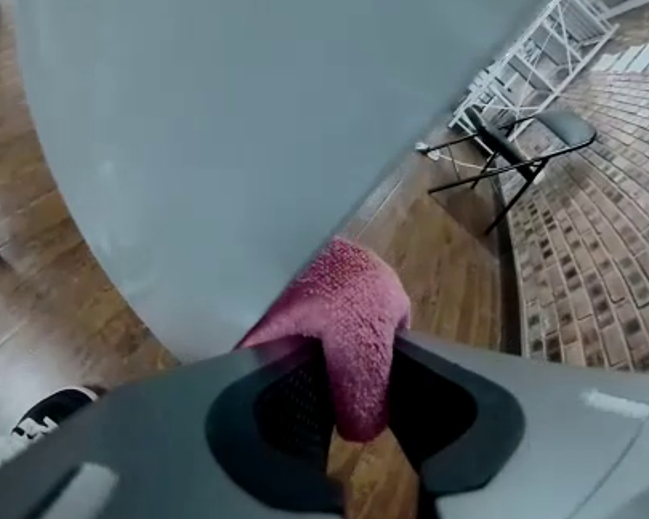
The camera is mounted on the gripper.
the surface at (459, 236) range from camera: 0.99 metres
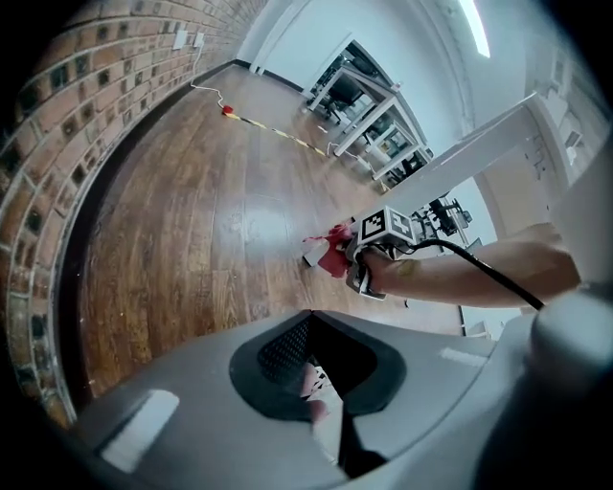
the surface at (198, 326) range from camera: 0.28 metres
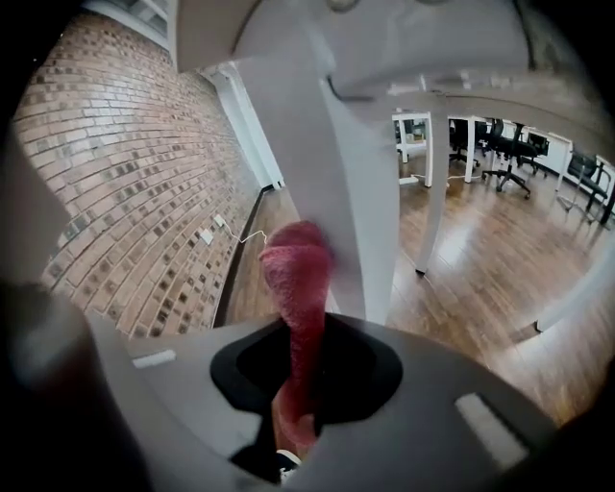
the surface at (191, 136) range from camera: 0.91 metres
